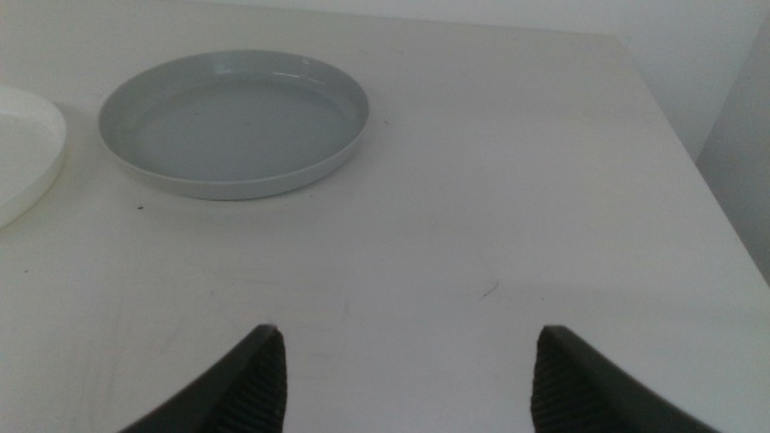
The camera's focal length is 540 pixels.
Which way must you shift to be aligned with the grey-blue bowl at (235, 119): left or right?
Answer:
Left!
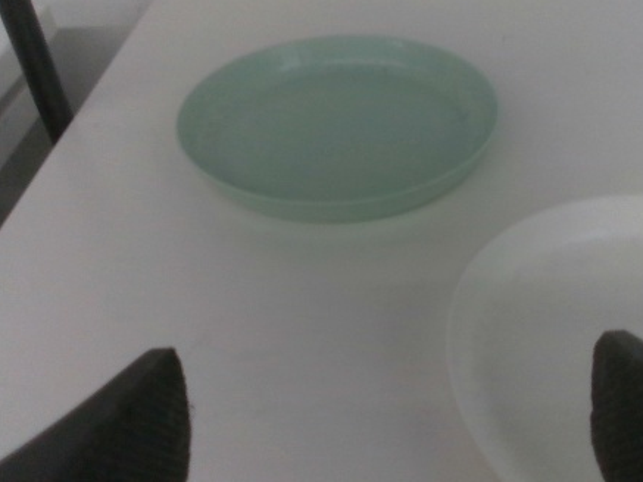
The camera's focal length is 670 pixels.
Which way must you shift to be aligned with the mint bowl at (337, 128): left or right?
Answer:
Left!
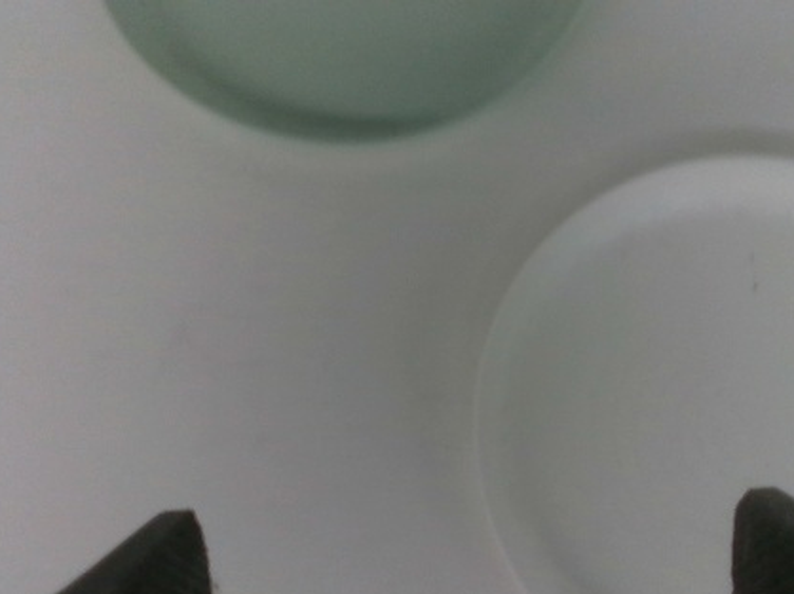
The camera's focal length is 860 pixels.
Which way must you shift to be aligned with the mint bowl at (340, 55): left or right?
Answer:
Left!
